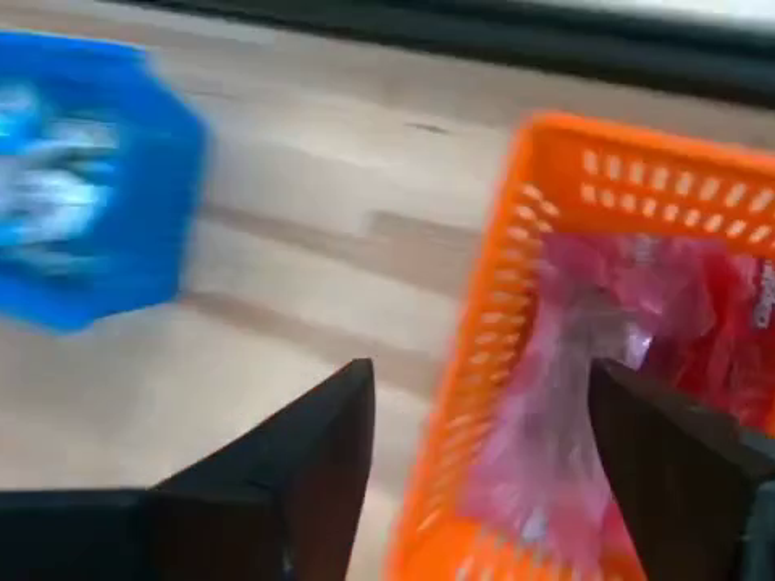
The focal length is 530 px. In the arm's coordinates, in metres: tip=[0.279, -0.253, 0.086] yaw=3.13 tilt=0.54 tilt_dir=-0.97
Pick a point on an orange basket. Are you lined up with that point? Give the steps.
Orange basket: at (551, 179)
Going straight down, the gripper lands at: (550, 358)
Offset right in the picture ≈ 0.005 m
Offset up in the picture ≈ 0.060 m
Picture right, in the arm's axes = (cos(yaw), sin(yaw)) = (cos(3.13), sin(3.13)) = (-1.000, 0.012)
Picture up, in the arm's axes = (-sin(yaw), cos(yaw)) = (-0.012, -1.000)
Move = offset right × picture right + offset up × picture up = 0.005 × (-1.000, 0.012) + 0.060 × (-0.012, -1.000) = (-0.006, -0.060) m
New position = tip + move = (0.279, -0.253) + (-0.006, -0.060) = (0.273, -0.313) m
Distance to move = √((-0.006)² + (-0.060)²) = 0.060 m
Lined up (within 0.02 m)? 0.060 ≥ 0.02, so no
